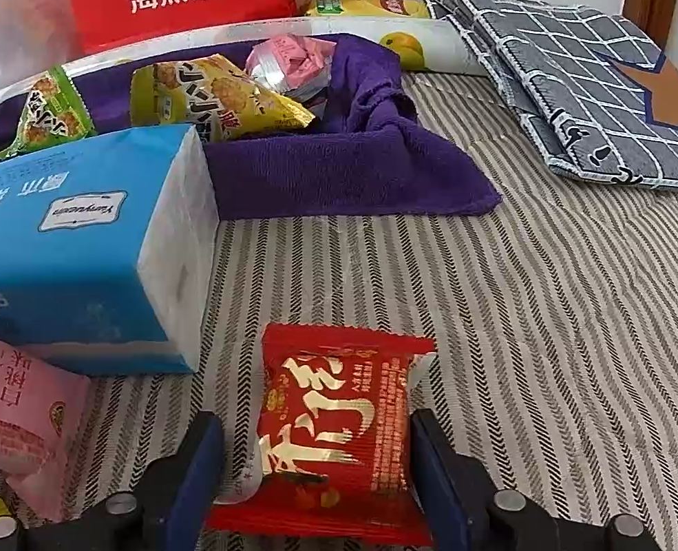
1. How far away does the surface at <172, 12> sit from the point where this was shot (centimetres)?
33.6
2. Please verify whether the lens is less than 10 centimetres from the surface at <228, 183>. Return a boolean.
false
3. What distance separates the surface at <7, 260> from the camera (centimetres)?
9.6
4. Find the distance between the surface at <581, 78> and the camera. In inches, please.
11.2
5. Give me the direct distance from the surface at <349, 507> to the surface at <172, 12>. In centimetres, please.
43.3
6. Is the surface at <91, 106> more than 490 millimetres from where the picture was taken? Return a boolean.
false
